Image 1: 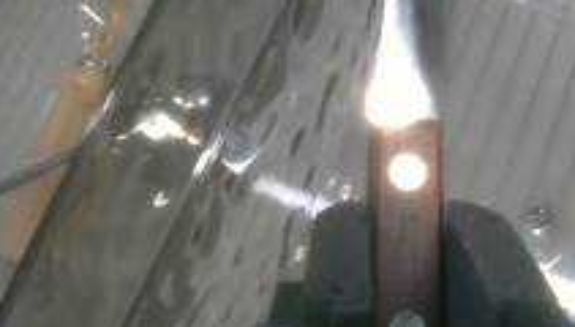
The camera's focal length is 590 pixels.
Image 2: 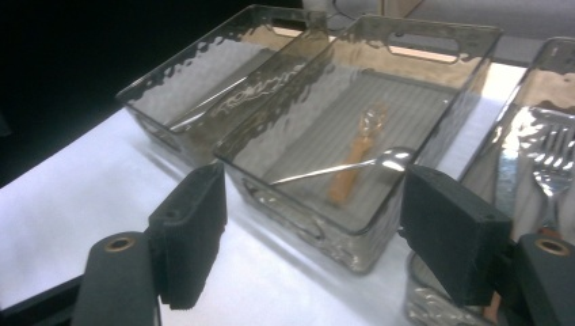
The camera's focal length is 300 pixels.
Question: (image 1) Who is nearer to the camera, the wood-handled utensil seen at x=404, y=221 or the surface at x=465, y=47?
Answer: the wood-handled utensil seen at x=404, y=221

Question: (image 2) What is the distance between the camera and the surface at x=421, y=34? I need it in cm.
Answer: roughly 33.5 cm

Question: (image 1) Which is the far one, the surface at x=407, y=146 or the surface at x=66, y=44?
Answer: the surface at x=66, y=44

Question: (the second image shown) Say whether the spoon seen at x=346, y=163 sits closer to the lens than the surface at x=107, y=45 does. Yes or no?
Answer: yes

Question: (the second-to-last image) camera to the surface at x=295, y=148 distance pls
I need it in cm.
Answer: roughly 18.5 cm

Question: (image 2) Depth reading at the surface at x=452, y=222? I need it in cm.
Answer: roughly 7.2 cm

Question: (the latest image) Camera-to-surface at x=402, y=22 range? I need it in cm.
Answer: roughly 33.9 cm

